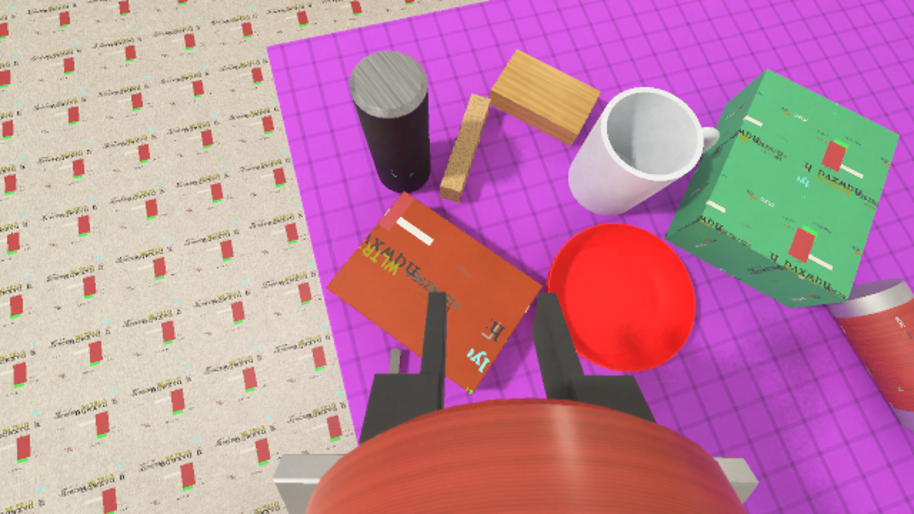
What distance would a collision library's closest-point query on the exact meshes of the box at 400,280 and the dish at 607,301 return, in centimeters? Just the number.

0.8

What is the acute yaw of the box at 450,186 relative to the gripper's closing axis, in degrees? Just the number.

73

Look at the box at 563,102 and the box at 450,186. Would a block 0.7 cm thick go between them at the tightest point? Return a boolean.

True

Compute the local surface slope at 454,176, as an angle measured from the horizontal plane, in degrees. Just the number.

0

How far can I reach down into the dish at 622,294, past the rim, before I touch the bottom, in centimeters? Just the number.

3.3

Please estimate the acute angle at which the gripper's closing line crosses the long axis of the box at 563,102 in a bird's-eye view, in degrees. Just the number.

29

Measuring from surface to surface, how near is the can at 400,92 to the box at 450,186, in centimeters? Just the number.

1.6

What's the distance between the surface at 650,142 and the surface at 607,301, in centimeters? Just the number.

15.7

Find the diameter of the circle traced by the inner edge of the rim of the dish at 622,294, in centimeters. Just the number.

12.7

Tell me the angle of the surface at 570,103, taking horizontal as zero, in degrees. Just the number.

0

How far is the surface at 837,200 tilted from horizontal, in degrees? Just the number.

0

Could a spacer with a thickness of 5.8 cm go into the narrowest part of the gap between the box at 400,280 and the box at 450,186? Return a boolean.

False

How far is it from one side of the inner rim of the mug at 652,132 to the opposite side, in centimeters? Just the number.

7.5

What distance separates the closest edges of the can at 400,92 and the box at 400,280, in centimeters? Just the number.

1.6

